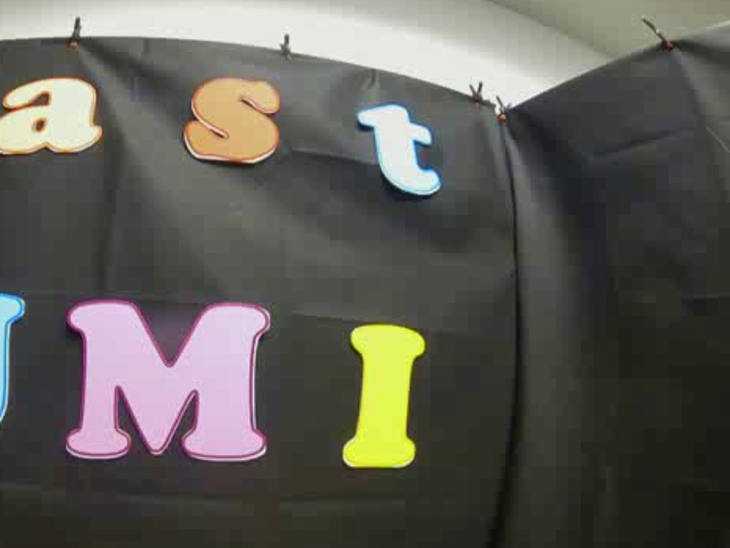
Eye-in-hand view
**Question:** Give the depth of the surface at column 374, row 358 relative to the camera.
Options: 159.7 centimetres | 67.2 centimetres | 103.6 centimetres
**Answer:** 103.6 centimetres

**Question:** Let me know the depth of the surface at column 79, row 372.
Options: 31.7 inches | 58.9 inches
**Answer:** 31.7 inches

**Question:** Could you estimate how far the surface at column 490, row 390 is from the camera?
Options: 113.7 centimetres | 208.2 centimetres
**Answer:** 113.7 centimetres

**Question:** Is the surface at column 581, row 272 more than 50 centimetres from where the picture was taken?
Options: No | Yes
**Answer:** Yes

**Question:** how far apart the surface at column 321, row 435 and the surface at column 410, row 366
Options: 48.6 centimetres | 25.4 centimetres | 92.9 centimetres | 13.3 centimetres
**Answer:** 25.4 centimetres

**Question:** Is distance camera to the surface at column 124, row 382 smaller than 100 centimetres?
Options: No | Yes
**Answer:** Yes

